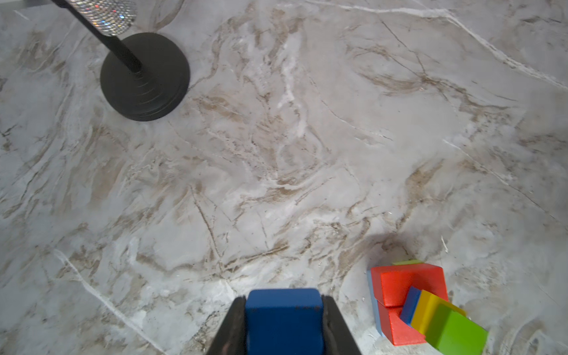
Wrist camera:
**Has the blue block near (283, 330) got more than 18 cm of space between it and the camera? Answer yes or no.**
No.

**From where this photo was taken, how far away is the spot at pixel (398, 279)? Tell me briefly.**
About 20.7 cm.

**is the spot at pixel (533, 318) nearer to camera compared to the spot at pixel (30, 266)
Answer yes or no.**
Yes.

